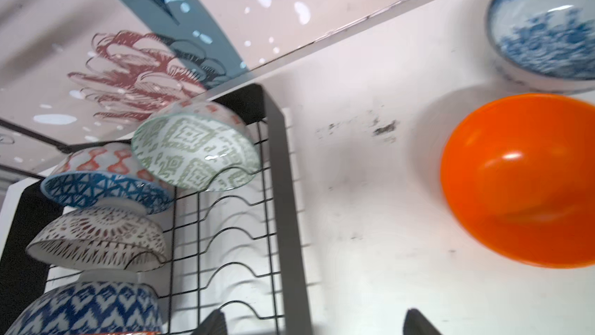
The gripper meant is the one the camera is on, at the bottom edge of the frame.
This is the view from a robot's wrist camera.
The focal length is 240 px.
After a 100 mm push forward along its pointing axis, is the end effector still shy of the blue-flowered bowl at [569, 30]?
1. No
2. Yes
2
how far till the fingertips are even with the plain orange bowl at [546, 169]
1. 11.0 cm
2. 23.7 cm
1
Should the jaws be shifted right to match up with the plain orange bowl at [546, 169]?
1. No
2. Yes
2
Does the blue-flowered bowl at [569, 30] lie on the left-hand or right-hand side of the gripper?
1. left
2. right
2
